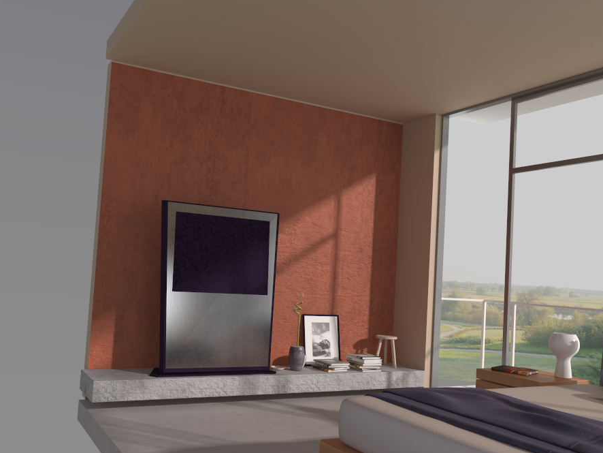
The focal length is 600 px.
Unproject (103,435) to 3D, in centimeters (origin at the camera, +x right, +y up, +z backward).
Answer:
(-147, -156, -444)

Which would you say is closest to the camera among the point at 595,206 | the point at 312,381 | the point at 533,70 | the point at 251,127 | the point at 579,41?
the point at 579,41

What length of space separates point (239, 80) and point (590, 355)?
20405mm

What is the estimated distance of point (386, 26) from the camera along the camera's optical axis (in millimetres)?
4630

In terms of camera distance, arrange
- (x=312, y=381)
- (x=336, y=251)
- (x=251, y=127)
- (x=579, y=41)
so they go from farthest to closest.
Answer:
(x=336, y=251) → (x=251, y=127) → (x=312, y=381) → (x=579, y=41)

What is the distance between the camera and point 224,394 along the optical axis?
5.49m

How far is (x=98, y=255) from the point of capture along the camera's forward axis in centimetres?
555

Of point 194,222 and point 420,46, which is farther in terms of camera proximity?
point 194,222

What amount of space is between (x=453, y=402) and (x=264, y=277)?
294cm

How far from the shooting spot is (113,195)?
5649 mm

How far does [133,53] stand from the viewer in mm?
5486

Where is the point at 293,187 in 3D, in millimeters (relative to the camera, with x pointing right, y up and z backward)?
(-86, 424, -6611)

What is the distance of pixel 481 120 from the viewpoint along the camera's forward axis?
7.11 metres

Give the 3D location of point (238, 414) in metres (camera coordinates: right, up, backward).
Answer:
(-0.55, -1.64, -5.23)

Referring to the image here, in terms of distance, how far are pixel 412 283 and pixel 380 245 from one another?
1.91 feet

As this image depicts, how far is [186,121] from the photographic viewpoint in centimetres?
604

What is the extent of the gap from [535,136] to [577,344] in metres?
20.1

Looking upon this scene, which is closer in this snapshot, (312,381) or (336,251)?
(312,381)

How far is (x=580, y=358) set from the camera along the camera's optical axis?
870 inches

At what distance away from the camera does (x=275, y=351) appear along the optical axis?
6413mm

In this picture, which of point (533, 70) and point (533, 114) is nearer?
point (533, 70)

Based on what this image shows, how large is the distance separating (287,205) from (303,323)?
51.2 inches

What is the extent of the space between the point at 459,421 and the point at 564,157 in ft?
72.9
